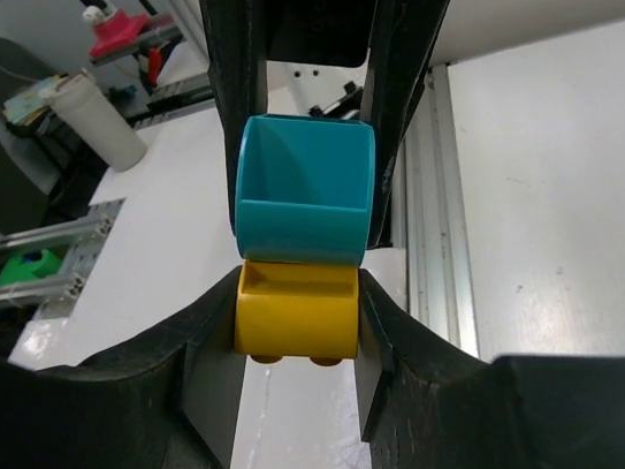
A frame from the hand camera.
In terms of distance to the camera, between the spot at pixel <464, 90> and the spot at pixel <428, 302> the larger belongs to the spot at pixel <464, 90>.
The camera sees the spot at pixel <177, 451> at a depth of seventy-three millimetres.
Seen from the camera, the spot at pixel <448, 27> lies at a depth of six hundred ninety millimetres.
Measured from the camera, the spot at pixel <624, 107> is five hundred nineteen millimetres away.
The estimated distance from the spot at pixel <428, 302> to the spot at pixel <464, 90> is three hundred forty-four millimetres.
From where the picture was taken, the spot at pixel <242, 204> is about one hundred fifteen millimetres away.
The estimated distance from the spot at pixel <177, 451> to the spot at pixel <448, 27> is seven hundred fifty-one millimetres.
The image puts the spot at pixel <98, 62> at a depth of one thousand three hundred twenty millimetres.
